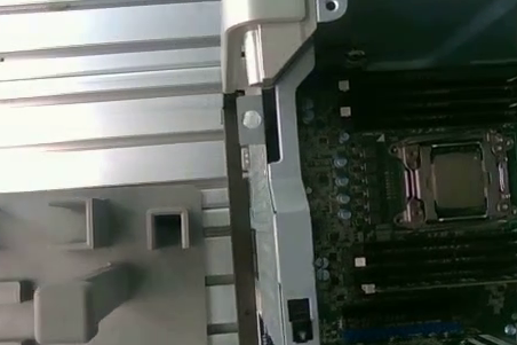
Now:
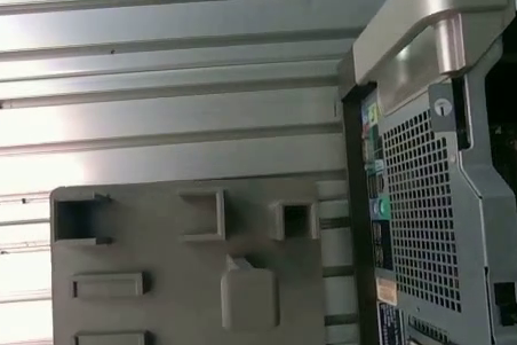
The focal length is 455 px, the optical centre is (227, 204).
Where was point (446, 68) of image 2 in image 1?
[254, 79]
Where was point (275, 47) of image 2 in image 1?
[162, 55]
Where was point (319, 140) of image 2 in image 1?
[205, 148]
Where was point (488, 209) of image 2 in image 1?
[281, 224]
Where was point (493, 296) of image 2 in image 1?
[287, 313]
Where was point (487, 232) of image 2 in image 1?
[280, 246]
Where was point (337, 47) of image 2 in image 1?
hidden
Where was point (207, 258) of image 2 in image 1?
[89, 266]
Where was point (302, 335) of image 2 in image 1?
[184, 344]
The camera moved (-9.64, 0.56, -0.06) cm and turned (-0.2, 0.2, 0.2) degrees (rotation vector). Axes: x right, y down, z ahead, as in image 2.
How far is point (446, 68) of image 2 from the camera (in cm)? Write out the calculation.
Match in image 1: (254, 79)
Lens distortion: small
Without the rotation = (254, 79) rotated by (0.2, -0.2, -0.2) degrees = (252, 77)
Parallax in x = 252 - 446 = -194 px
Pixels from centre = 252 - 227 = 25 px
Depth = (focal length · move right - pixels from centre · move ahead) / parallax = (455 · (-9.64) - 25 · (-0.06)) / (-194) = (-4386.2 - (-1.5)) / (-194) = -4384.7 / (-194) = 22.6 cm
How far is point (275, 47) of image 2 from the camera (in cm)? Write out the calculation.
Match in image 1: (162, 55)
Lens distortion: small
Without the rotation = (162, 55) rotated by (0.2, -0.2, -0.2) degrees = (160, 53)
Parallax in x = 160 - 275 = -115 px
Pixels from centre = 160 - 227 = -67 px
Depth = (focal length · move right - pixels from centre · move ahead) / parallax = (455 · (-9.64) - (-67) · (-0.06)) / (-115) = (-4386.2 - 4.02) / (-115) = -4390.22 / (-115) = 38.2 cm
